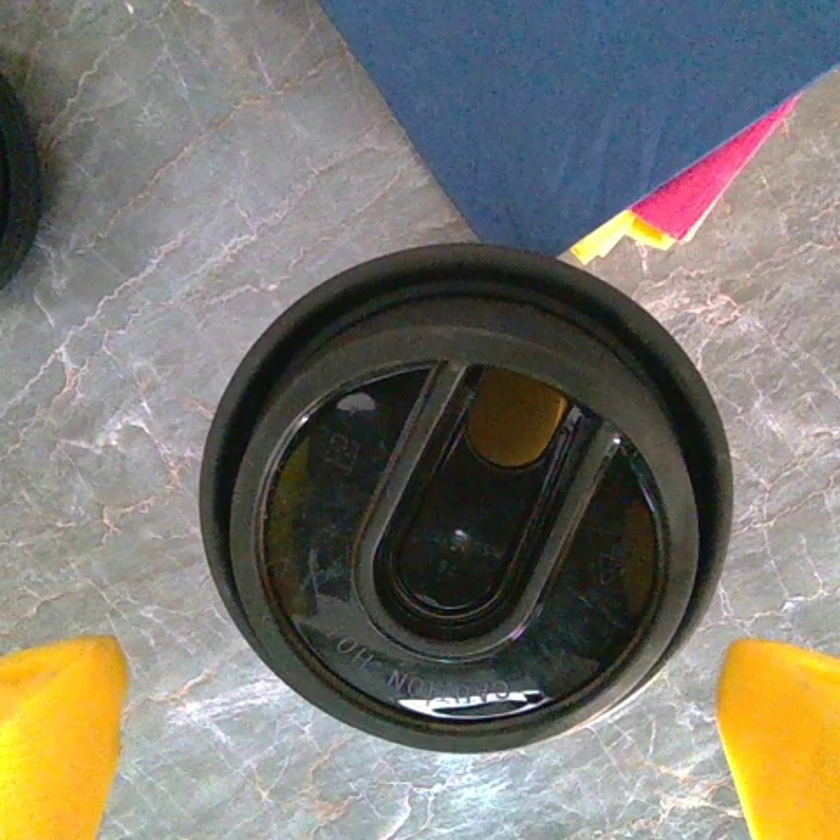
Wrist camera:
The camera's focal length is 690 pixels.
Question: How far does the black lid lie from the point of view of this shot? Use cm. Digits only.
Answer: 10.7

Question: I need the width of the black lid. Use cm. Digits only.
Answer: 9.0

